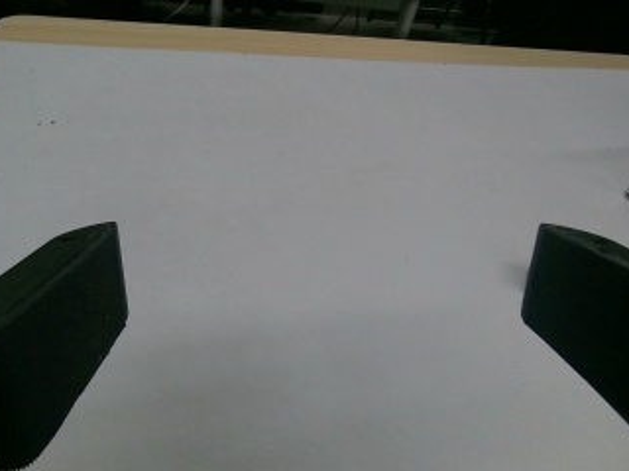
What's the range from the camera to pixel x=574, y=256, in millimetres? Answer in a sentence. Pixel x=574, y=256 has a depth from the camera of 85 mm.
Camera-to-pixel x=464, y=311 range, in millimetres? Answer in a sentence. The camera depth at pixel x=464, y=311 is 221 mm.
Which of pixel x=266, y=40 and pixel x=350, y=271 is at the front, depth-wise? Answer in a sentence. Measured from the camera, the closer of pixel x=266, y=40 and pixel x=350, y=271 is pixel x=350, y=271.
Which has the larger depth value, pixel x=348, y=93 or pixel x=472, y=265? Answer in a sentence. From the camera's viewpoint, the farther of pixel x=348, y=93 and pixel x=472, y=265 is pixel x=348, y=93.
